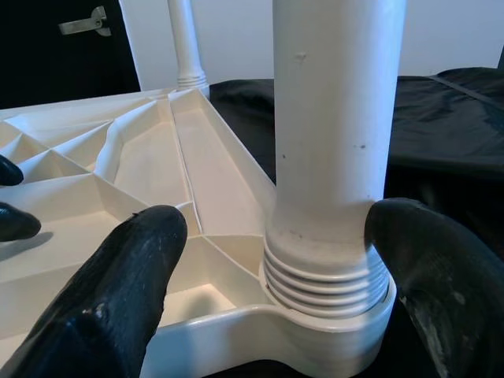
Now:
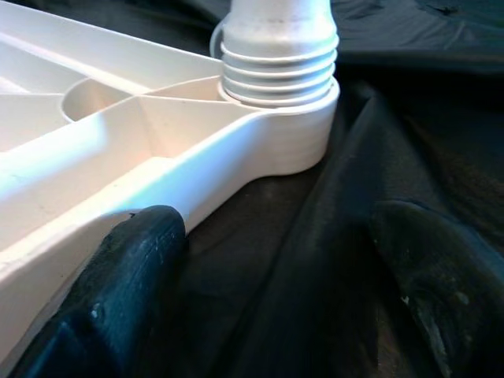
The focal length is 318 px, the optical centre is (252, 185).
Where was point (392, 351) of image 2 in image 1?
out of view
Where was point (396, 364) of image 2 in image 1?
out of view
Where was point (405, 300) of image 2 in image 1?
on the gripper
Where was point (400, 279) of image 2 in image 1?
on the gripper
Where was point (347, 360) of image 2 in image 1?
out of view
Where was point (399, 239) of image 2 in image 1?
on the gripper
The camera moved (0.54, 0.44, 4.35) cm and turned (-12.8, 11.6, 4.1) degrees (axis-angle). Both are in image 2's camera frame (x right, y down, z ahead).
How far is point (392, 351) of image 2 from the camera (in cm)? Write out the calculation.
Same point in image 1: out of view, so can't triangulate
Depth by eye ≈ 8.0 cm
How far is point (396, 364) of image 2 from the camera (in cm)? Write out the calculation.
Same point in image 1: out of view, so can't triangulate
Depth by eye ≈ 7.8 cm
